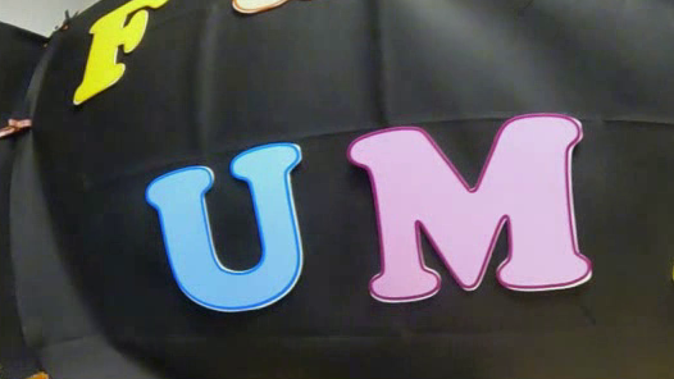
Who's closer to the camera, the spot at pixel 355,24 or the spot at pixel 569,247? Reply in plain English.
The closer one is the spot at pixel 569,247.
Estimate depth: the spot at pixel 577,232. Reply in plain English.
About 541 millimeters.
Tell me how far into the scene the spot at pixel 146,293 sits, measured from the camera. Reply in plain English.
Its depth is about 781 millimeters.
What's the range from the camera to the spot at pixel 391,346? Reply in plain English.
It's roughly 648 millimeters from the lens.
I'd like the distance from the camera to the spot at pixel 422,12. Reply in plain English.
Looks like 614 millimeters.
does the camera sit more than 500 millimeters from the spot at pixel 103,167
Yes.
